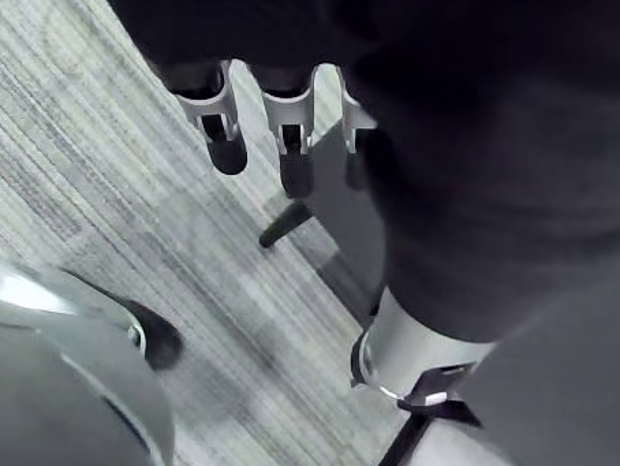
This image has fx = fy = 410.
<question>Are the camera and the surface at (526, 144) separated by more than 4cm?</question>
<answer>Yep.</answer>
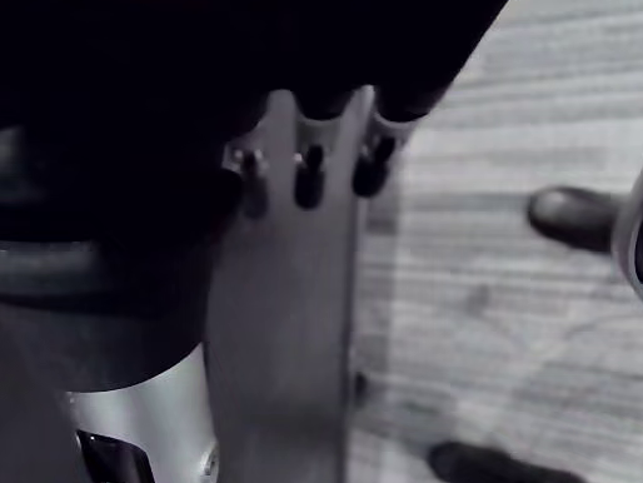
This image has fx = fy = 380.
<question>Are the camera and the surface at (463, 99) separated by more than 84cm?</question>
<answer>Nope.</answer>
